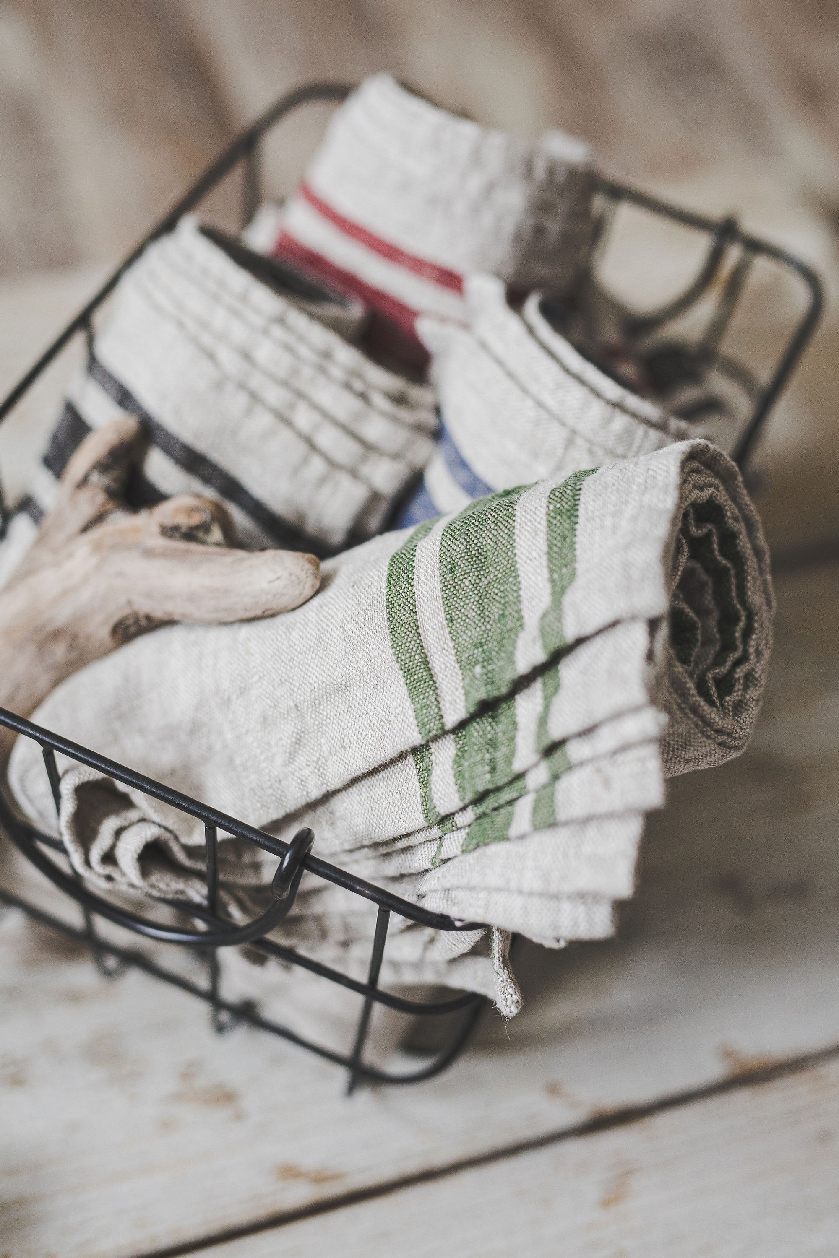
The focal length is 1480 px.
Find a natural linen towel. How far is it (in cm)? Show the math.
Pixel: (444, 712)
Endpoints: (42, 825), (771, 599)
Span in the image = √((771 − 42)² + (825 − 599)²) = 763 px
Actual span ≈ 24.0 cm
Distance from the camera = focal length × actual span / span in the image = 1480 × 24.0 / 763 = 46.6 cm
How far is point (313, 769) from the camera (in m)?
0.473
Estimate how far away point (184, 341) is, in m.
0.546
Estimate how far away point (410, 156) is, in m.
0.603
